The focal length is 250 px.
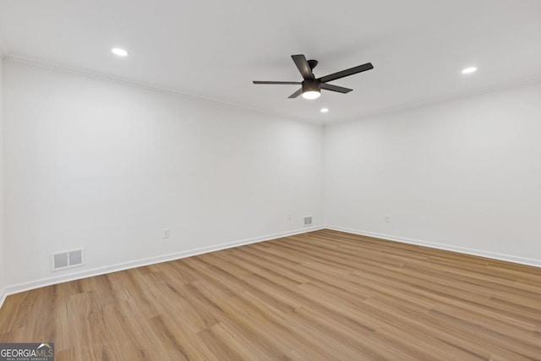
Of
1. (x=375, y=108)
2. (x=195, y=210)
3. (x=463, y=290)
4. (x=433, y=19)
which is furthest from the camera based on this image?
(x=375, y=108)

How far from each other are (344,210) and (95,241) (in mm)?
4915

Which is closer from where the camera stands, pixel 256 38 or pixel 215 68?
pixel 256 38

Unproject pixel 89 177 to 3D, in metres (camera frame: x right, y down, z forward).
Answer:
(-2.36, -0.03, 3.29)

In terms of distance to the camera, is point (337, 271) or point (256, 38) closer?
point (256, 38)

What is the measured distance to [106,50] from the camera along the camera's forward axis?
2766 millimetres

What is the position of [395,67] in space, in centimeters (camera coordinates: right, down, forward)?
(159, -145, 322)

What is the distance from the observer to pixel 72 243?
3184 mm

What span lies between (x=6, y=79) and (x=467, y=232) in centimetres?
673

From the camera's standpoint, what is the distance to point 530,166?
3.68 meters

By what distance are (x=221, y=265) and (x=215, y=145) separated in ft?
6.73

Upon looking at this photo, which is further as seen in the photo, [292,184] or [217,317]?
[292,184]

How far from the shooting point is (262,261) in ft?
12.6

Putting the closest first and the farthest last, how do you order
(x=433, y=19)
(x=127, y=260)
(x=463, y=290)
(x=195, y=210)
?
(x=433, y=19)
(x=463, y=290)
(x=127, y=260)
(x=195, y=210)

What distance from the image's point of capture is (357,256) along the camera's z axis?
13.4 feet

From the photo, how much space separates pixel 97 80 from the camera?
3365 millimetres

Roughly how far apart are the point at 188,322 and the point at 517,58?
15.2ft

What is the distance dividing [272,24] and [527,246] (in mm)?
4651

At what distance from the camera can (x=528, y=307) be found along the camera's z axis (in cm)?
242

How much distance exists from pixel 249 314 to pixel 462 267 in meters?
3.13

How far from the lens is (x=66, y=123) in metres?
3.15

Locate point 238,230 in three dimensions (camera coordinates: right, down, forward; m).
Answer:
(-0.60, 0.95, 4.80)

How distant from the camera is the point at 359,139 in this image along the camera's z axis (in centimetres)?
576
